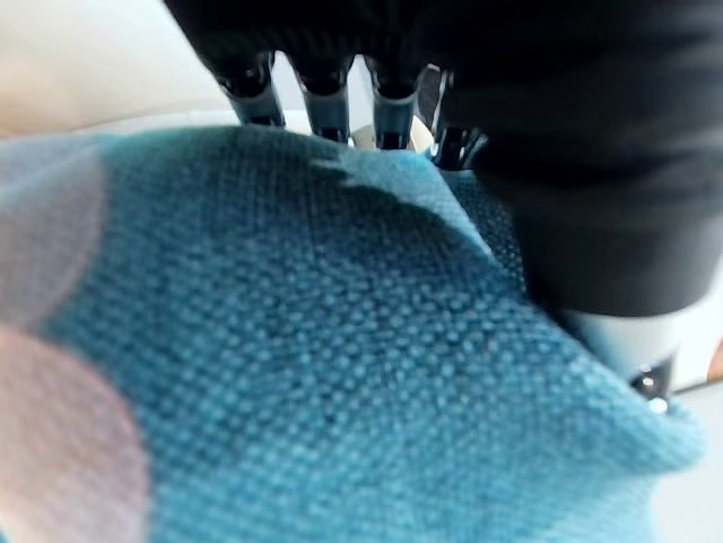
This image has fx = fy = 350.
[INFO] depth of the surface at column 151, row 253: 7.2 centimetres
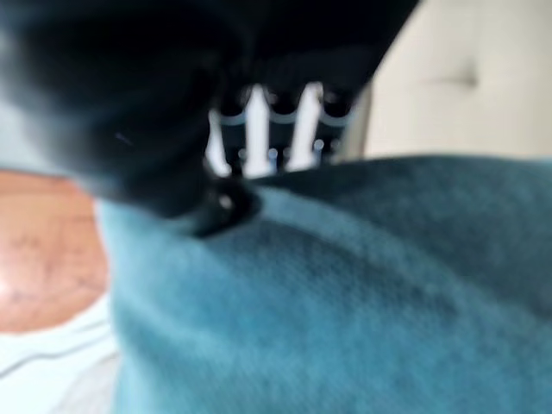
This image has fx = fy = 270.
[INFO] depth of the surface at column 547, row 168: 9.3 centimetres
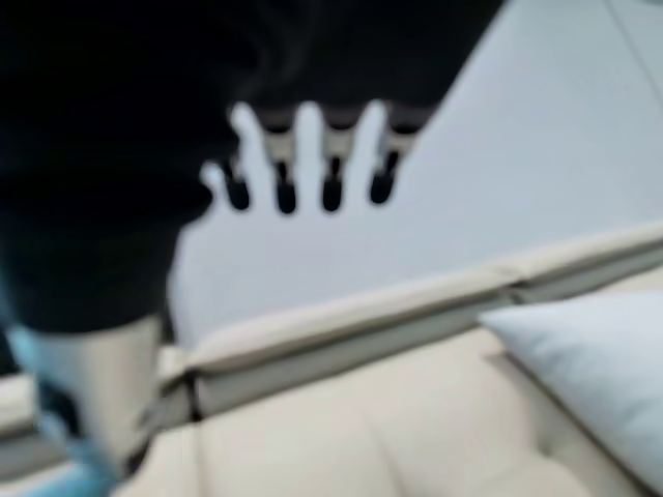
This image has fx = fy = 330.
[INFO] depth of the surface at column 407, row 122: 9.1 centimetres
